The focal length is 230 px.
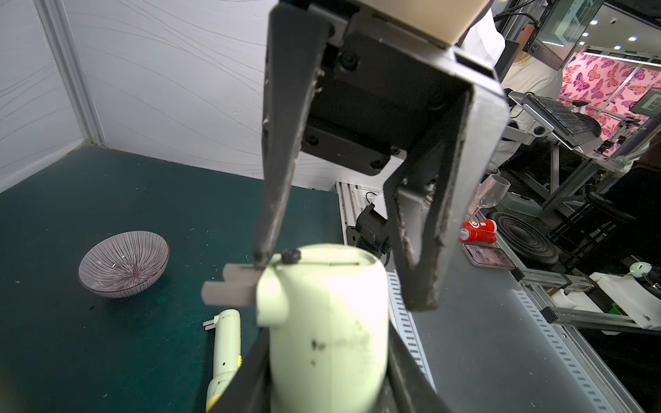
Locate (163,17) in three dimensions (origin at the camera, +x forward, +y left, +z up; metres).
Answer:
(0.528, 0.374, 0.390)

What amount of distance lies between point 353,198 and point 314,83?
676 millimetres

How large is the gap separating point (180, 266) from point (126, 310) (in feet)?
0.311

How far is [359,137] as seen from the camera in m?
0.129

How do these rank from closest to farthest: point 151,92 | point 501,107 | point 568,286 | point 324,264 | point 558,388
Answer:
point 324,264, point 501,107, point 558,388, point 151,92, point 568,286

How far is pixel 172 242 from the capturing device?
47.2 centimetres

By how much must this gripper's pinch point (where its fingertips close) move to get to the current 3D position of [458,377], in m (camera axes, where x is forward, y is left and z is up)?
(0.317, -0.234, -0.248)

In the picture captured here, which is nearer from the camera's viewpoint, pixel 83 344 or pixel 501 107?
pixel 501 107

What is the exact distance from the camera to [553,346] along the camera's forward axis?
51.2cm

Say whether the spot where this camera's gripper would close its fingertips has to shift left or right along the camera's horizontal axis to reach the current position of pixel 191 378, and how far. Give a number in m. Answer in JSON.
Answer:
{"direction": "left", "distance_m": 0.189}

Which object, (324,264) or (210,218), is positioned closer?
(324,264)

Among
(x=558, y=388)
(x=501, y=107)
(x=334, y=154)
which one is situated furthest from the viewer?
(x=558, y=388)

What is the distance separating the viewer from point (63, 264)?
0.391 meters

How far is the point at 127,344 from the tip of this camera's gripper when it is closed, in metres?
0.400

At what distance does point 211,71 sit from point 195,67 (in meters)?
0.040

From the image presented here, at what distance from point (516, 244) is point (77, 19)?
160.2 centimetres

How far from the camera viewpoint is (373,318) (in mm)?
66

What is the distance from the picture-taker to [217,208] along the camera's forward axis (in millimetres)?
572

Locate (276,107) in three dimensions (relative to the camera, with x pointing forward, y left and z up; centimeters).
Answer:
(8.2, 1.8, 3.0)

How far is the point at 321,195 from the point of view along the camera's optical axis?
0.723m

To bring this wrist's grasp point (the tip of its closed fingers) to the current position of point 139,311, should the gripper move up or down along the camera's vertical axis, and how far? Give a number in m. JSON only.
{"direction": "down", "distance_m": 0.117}

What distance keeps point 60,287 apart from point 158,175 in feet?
1.017

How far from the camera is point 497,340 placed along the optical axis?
0.489 meters

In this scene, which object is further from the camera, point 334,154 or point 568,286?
point 568,286

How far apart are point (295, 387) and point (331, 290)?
2.8cm

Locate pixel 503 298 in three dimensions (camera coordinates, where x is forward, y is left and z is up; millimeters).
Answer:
(584, -448, -235)

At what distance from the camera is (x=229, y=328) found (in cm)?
35.1
